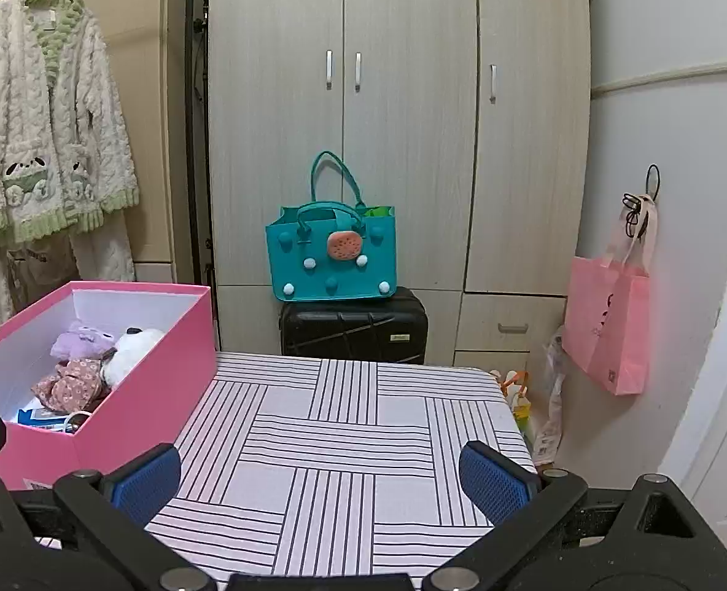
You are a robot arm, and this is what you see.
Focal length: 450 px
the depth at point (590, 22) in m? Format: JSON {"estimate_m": 1.093}
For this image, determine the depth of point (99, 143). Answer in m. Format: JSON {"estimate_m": 1.041}
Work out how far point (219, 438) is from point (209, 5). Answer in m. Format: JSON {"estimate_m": 1.103}
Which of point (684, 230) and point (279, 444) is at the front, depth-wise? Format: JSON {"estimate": "point (279, 444)"}
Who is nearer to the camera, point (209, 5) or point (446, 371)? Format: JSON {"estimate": "point (446, 371)"}
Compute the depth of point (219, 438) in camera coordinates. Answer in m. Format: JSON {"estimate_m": 0.414}
